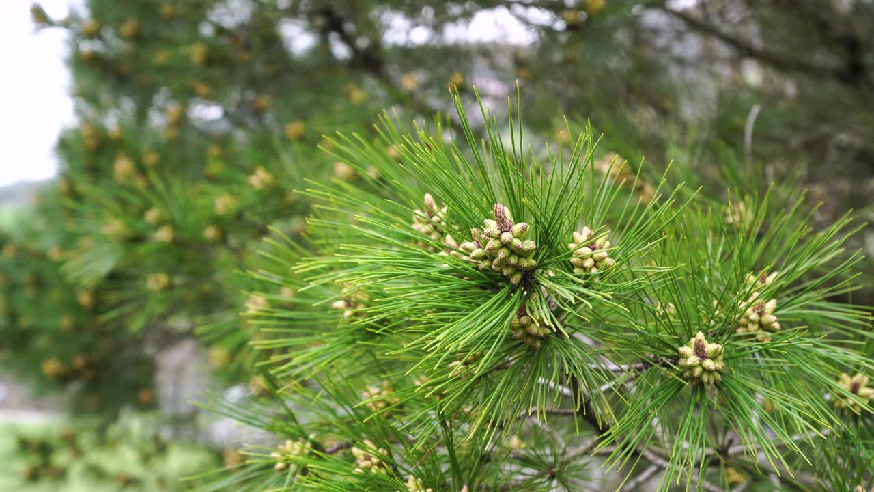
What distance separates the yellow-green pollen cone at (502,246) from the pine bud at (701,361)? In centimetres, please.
14.4

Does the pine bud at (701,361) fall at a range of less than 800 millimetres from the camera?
Yep

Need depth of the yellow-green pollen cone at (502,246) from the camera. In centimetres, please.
38.7

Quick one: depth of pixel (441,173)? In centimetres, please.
40.8

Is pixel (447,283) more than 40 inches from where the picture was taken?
Nope

